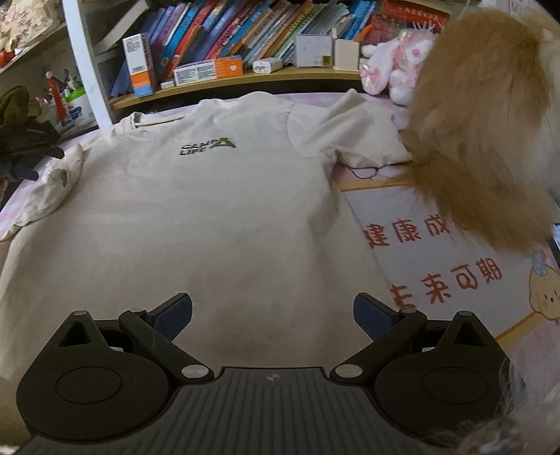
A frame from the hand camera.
Can you tell me which is farther away, the shirt located at (196, 210) or point (360, 363)?
a) the shirt located at (196, 210) b) point (360, 363)
a) the shirt located at (196, 210)
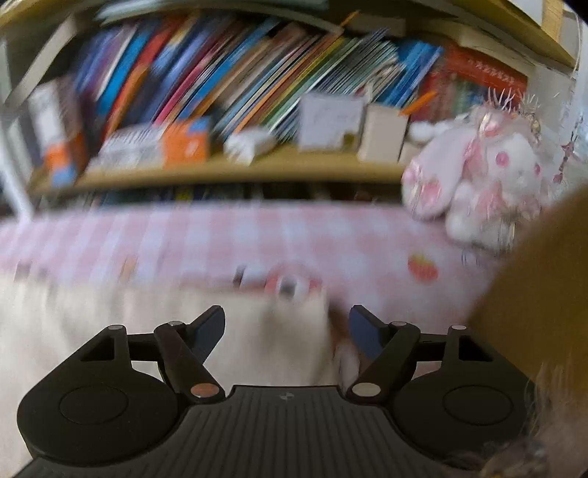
Can you tell me which is farther away, point (370, 137) or point (267, 253)?
a) point (267, 253) b) point (370, 137)
b) point (370, 137)
